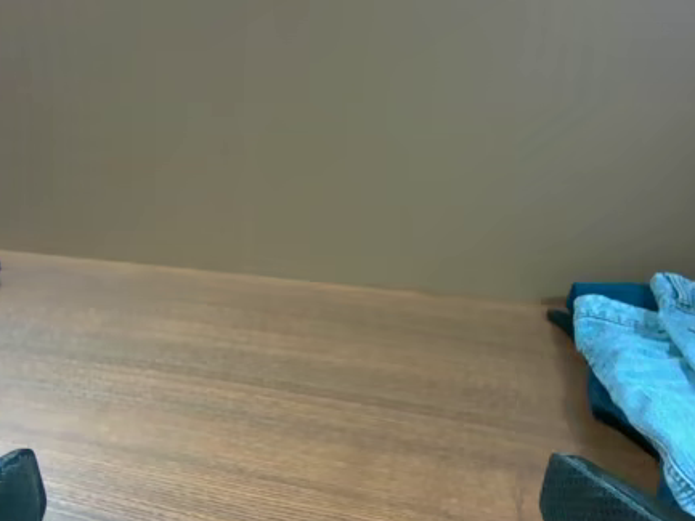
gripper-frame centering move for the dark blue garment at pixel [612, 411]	9.2 inches right, 7.1 inches down.
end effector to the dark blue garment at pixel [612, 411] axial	9.9 inches.
